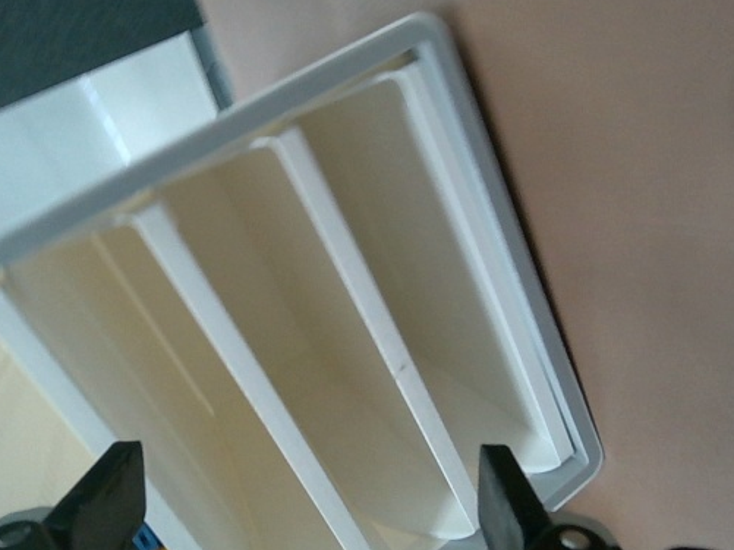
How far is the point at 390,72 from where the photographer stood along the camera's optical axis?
26.0cm

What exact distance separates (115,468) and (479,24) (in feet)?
0.725

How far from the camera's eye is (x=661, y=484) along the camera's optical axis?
1.021 feet

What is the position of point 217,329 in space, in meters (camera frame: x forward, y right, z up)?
(0.246, -0.065, -0.024)

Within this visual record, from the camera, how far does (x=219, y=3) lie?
1.818ft

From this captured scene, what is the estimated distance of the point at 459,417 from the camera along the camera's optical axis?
0.413 meters

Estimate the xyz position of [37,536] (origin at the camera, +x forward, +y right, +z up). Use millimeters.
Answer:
(104, -61, -49)

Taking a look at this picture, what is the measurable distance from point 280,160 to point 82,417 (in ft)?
0.445

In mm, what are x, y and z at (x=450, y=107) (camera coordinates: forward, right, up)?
(265, 39, 78)

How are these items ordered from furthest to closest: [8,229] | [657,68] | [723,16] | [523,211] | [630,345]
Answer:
[523,211], [630,345], [8,229], [657,68], [723,16]

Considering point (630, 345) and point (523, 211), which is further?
point (523, 211)

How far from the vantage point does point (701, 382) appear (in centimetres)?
24.3

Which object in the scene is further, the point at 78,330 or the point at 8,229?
the point at 78,330

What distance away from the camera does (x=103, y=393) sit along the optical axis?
0.256m

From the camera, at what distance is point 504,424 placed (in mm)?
389

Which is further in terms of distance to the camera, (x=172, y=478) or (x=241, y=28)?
(x=241, y=28)

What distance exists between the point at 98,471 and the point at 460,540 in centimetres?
26.2

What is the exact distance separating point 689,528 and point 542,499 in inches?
2.96

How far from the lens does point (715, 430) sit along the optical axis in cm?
25.0

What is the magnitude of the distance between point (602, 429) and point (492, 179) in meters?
0.165

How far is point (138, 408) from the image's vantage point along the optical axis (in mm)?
301

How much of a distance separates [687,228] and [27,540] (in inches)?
8.54

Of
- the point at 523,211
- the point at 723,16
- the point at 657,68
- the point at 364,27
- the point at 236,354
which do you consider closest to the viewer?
the point at 723,16
